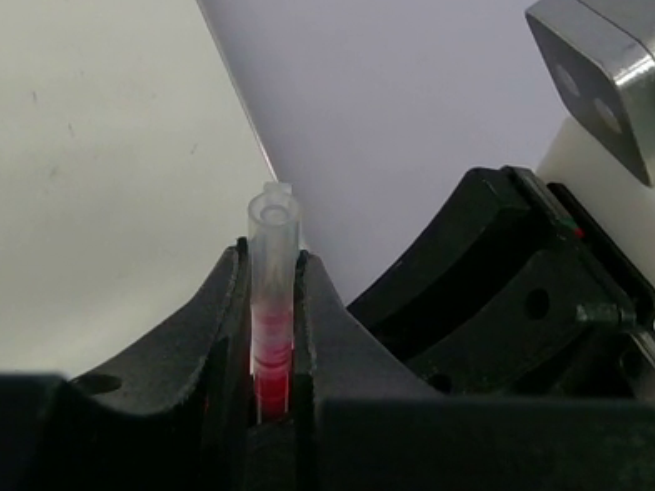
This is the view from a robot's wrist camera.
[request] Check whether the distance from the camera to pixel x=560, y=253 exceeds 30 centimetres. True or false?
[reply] false
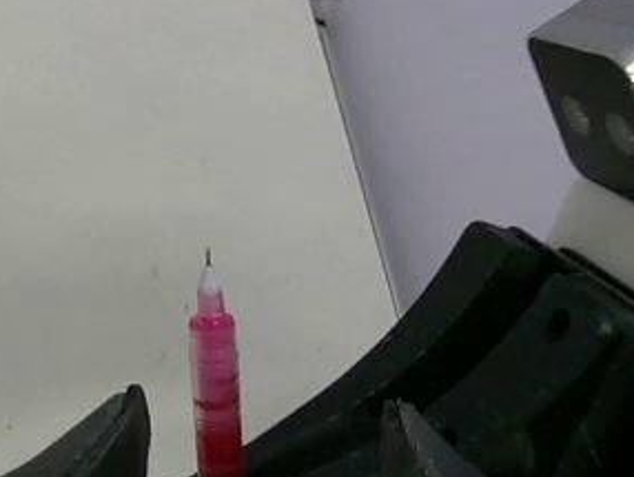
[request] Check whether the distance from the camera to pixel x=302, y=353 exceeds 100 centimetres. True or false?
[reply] false
